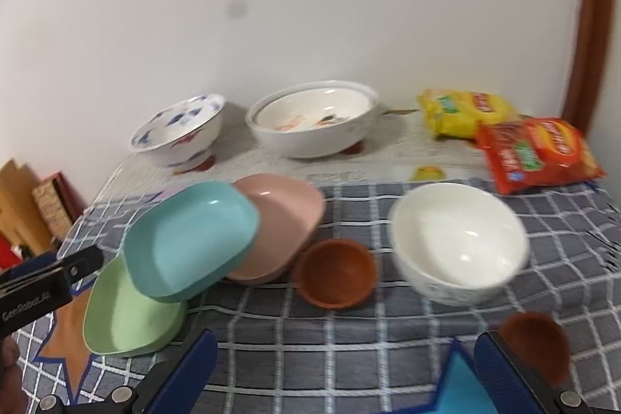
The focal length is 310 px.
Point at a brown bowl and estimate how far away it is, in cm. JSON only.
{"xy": [335, 274], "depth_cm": 28.8}
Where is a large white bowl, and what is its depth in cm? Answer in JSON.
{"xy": [458, 243], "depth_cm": 28.6}
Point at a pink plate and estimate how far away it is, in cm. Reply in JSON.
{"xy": [290, 205], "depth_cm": 35.0}
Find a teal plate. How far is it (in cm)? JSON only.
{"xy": [186, 243], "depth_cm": 29.6}
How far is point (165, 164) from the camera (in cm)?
41.0
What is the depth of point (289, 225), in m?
0.332
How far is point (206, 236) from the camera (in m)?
0.299
